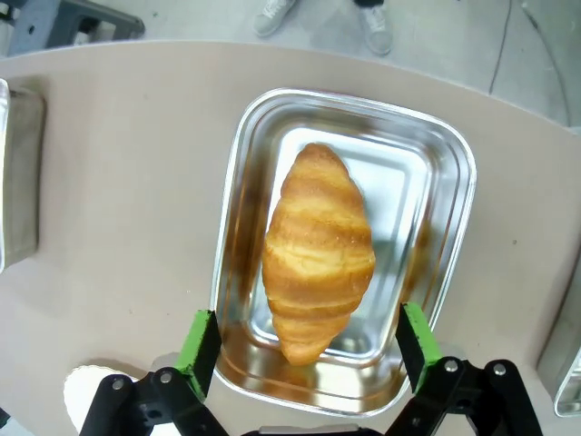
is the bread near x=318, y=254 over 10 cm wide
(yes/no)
No.
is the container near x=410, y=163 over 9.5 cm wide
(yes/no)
Yes.
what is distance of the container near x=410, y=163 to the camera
20.1 cm or so.
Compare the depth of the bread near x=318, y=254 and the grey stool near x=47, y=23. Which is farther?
The grey stool, I'd say.
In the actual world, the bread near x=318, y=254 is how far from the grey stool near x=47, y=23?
Around 111.9 cm, point to point.
